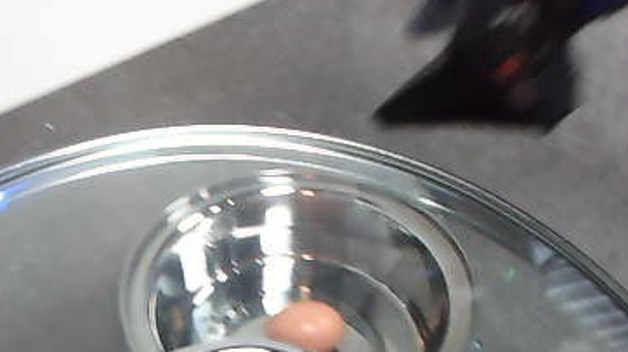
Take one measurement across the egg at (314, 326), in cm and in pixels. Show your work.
Physical size ≈ 4.7 cm
Opposite edges: (278, 313), (341, 337)
Size in the image = √((341 − 278)² + (337 − 313)²) = 67 px
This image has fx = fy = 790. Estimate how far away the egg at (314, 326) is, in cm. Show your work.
Distance = focal length × physical size / size in the image = 790 × 4.7 / 67 = 55.4 cm
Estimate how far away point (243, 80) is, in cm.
88.4
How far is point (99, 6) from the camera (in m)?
0.861
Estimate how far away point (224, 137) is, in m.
0.241
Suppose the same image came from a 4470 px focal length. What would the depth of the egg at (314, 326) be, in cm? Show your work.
Distance = focal length × physical size / size in the image = 4470 × 4.7 / 67 = 313.6 cm
